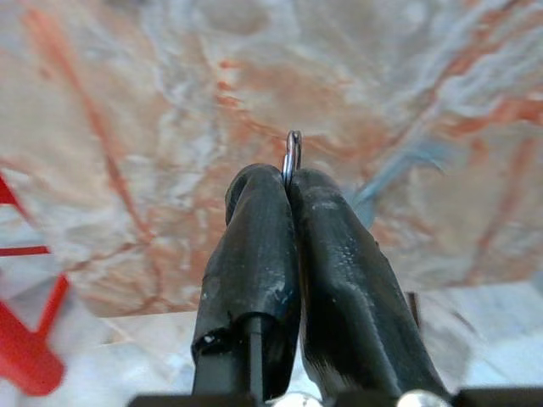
From this vantage point, how far off is the spot at pixel [355, 36] (centimetres)? No need to be exact.
Answer: 36cm.
how far is it the spot at pixel [132, 222] to the spot at pixel [34, 130]
[centimetres] No need to be exact.
Answer: 16cm.
From the camera, how far is the spot at pixel [41, 97] (centimetres)? No need to be exact.
Answer: 36cm.
Compute the depth of the spot at pixel [37, 335] in camera coordinates. [centimetres] No need to be exact.
Answer: 80cm.
depth of the spot at pixel [132, 222]
[centimetres] No need to be exact.
Answer: 48cm.
Give the depth of the spot at pixel [142, 186] relative to the camera. [centimetres] No need to be exact.
Answer: 44cm.
